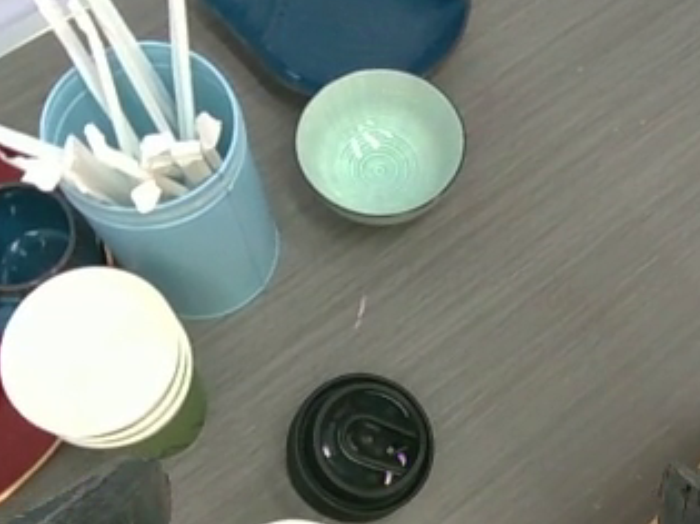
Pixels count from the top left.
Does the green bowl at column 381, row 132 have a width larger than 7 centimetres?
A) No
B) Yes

B

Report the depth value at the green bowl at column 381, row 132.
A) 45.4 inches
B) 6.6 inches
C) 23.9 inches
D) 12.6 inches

C

